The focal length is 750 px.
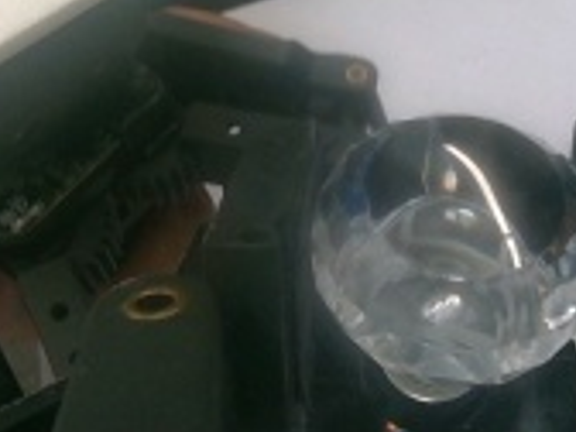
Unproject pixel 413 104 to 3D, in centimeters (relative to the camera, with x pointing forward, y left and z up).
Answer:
(35.5, -6.1, 5.4)

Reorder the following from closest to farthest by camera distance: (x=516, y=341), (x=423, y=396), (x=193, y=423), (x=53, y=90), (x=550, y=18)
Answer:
(x=193, y=423) → (x=516, y=341) → (x=423, y=396) → (x=53, y=90) → (x=550, y=18)

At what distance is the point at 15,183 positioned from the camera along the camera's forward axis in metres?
0.147

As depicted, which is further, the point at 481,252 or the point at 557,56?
the point at 557,56

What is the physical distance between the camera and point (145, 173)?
16.4cm

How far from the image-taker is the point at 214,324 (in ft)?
0.234

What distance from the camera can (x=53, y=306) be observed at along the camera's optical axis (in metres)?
0.147

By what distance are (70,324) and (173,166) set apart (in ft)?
0.137

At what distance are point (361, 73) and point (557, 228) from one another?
3.85 inches

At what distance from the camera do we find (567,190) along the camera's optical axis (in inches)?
3.26

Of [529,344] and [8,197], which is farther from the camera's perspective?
[8,197]

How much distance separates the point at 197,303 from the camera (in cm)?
7.4

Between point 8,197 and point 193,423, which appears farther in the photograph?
point 8,197

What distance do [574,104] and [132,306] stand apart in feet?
0.990

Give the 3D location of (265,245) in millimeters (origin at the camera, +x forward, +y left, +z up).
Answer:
(76, 2, -3)

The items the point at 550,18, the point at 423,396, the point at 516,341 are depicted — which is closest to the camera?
the point at 516,341

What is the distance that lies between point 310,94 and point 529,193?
92 mm

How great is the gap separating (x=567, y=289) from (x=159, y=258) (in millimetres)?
119

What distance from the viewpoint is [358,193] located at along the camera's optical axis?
0.285 ft

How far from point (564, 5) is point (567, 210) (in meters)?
0.352

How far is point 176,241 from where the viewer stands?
7.32 inches

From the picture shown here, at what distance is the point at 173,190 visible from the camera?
6.86 inches

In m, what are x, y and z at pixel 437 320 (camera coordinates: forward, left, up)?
(0.081, -0.016, -0.011)
